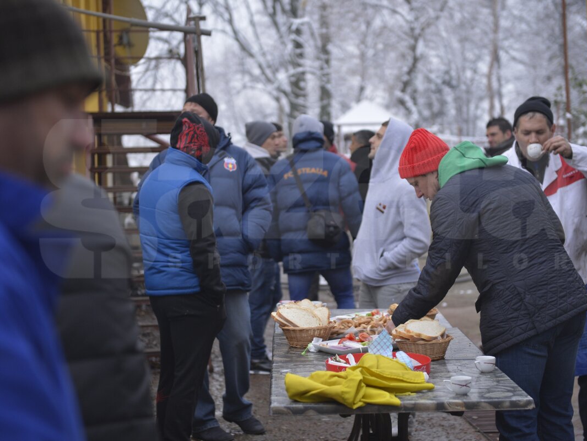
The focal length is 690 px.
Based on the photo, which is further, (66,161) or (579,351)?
(579,351)

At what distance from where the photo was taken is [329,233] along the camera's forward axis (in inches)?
236

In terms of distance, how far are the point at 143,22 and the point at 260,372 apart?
11.9 ft

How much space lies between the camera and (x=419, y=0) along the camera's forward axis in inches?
1046

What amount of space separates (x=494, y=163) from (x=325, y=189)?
9.60ft

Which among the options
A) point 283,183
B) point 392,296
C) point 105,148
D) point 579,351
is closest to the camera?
point 579,351

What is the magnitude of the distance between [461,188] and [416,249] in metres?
1.63

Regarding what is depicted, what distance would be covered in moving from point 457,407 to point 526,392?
27.0 inches

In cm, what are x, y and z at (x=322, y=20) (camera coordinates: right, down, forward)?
(114, -778, 2689)

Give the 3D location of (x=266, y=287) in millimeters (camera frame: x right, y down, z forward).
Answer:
(-271, 675, 6942)

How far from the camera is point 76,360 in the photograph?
4.23 feet

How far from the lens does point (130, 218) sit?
15.2 meters

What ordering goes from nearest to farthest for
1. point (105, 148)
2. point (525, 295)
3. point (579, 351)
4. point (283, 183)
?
point (525, 295)
point (579, 351)
point (283, 183)
point (105, 148)

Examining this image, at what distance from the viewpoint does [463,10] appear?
27.4 metres

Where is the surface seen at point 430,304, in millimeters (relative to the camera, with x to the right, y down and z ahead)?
(671, 412, 3369)

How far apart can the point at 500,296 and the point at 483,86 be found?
41.1 meters

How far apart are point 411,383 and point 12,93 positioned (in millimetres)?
2216

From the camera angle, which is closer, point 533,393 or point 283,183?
point 533,393

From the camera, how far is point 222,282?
14.5 feet

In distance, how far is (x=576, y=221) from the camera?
165 inches

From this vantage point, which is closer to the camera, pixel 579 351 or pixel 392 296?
pixel 579 351

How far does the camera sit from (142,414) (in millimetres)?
1404

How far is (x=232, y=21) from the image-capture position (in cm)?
2549
